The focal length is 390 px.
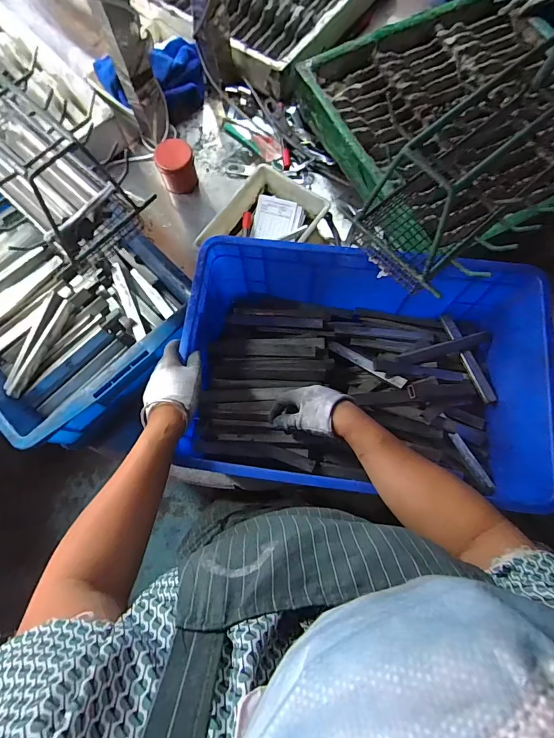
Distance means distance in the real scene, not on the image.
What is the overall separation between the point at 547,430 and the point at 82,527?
56.9cm

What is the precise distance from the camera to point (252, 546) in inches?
12.65

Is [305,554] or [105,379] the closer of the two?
[305,554]

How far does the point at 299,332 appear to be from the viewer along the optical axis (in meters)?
0.70

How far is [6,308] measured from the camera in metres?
0.69

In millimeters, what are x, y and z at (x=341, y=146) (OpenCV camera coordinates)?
(133, -456, 806)

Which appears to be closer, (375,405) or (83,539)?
(83,539)

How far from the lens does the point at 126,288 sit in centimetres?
74.1

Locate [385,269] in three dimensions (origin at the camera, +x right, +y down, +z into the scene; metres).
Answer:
(0.129, -0.117, 0.465)

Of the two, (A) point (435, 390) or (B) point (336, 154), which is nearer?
(A) point (435, 390)

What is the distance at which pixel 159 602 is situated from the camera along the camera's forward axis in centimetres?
26.4

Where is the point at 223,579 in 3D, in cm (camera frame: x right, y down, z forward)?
(-3.8, 15.1, 27.9)

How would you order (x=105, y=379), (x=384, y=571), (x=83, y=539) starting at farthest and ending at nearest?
(x=105, y=379) → (x=83, y=539) → (x=384, y=571)

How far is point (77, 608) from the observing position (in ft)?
1.10

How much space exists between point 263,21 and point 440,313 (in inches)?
31.21

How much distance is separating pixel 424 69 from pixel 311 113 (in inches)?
10.20

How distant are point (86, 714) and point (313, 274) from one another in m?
0.60

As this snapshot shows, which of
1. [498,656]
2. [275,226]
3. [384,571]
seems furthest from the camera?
[275,226]

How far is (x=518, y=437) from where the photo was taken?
582 millimetres

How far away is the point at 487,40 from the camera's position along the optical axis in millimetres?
843

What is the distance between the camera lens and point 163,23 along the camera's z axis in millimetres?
901

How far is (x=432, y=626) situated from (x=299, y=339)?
1.927 feet

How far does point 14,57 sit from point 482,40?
40.93 inches
